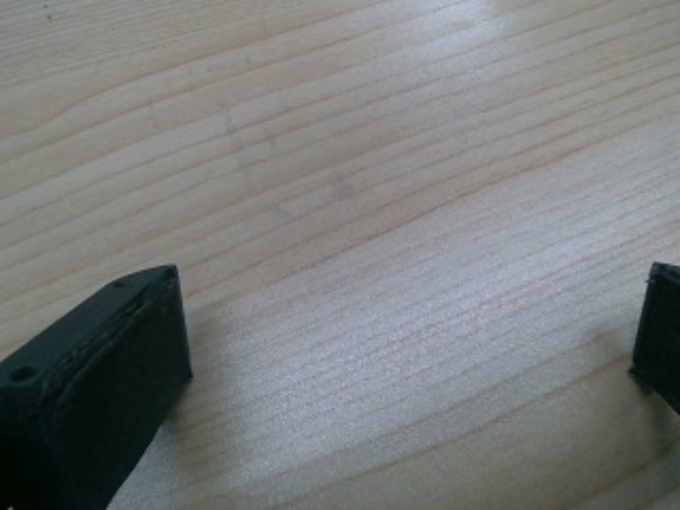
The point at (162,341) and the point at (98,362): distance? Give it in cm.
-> 1.6 centimeters
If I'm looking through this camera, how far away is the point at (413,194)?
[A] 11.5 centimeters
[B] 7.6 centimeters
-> A
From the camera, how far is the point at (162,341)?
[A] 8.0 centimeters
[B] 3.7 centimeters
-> A
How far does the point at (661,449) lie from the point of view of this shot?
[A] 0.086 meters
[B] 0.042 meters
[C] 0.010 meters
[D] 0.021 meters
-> A
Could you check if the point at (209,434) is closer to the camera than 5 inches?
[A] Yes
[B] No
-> A
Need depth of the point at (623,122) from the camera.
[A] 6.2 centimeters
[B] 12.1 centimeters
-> B
